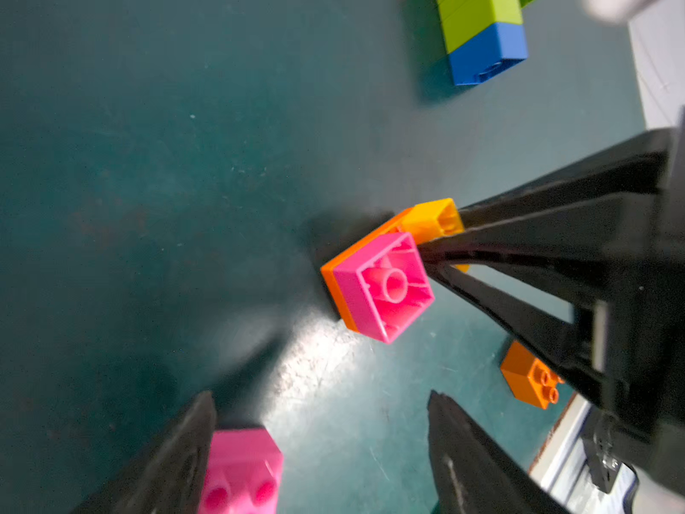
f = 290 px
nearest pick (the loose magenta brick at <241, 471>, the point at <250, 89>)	loose magenta brick at <241, 471>
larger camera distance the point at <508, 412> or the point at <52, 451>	point at <508, 412>
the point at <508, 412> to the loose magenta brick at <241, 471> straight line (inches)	7.8
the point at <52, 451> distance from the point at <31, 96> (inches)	3.8
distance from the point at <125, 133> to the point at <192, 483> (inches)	4.1
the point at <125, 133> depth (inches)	3.5
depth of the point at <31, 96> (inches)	3.0
